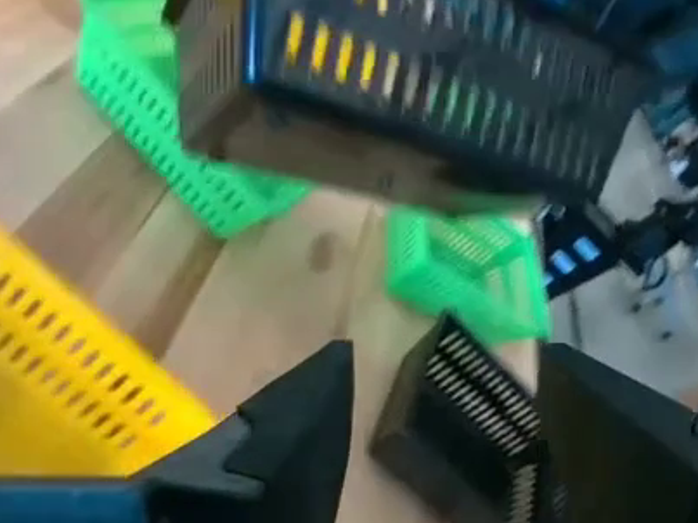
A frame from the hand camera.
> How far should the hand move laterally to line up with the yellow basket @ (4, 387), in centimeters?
17.6 centimeters to the left.
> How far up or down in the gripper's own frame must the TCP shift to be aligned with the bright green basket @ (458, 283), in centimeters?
9.8 centimeters down.
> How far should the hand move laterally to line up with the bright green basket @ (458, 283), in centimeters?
2.8 centimeters to the right.
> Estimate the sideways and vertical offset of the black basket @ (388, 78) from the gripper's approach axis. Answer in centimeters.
1.5 centimeters to the left, 5.3 centimeters up.
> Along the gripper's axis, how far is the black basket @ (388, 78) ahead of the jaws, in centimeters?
Roughly 7.2 centimeters.
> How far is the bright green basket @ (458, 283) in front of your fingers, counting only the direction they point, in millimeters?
Roughly 302 millimeters.
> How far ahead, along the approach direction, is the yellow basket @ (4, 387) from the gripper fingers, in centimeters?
Roughly 10.2 centimeters.
